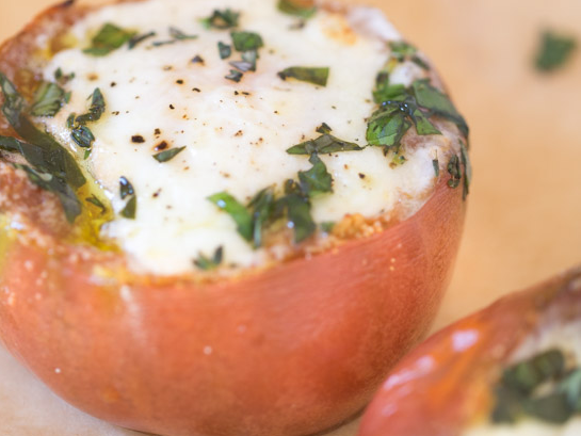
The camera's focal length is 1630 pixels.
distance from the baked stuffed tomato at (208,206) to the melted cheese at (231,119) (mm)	17
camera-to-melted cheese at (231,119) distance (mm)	241
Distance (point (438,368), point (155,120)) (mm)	57
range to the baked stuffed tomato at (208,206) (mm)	231
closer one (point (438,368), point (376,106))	point (438,368)
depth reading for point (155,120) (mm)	243
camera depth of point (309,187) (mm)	235
